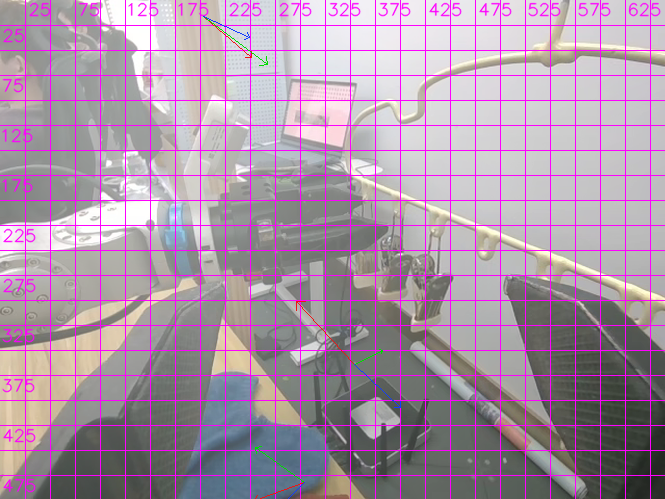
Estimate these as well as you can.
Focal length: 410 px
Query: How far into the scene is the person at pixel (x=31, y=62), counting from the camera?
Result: 38.0 inches
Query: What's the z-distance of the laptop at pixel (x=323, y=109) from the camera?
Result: 48.7 inches
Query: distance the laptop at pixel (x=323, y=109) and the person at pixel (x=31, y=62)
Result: 29.4 inches
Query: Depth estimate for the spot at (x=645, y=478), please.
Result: 2.6 inches
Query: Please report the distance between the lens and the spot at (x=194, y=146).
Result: 9.7 inches
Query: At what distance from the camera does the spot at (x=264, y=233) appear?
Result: 9.6 inches
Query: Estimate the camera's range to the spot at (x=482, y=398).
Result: 48.3 inches
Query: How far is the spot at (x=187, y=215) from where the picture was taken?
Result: 10.0 inches
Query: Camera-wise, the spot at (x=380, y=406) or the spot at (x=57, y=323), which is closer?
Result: The spot at (x=57, y=323)
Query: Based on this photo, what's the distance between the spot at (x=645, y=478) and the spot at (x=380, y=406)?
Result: 48.1 inches
